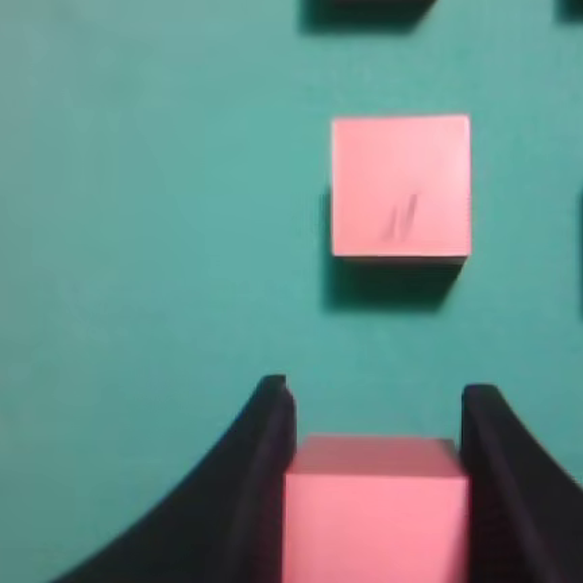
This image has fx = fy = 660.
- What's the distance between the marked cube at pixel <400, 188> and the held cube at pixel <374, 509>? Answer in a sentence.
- The actual distance between the marked cube at pixel <400, 188> and the held cube at pixel <374, 509> is close to 6.8 cm.
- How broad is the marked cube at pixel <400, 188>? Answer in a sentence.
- To grasp the marked cube at pixel <400, 188>, the gripper must open about 3.1 cm.
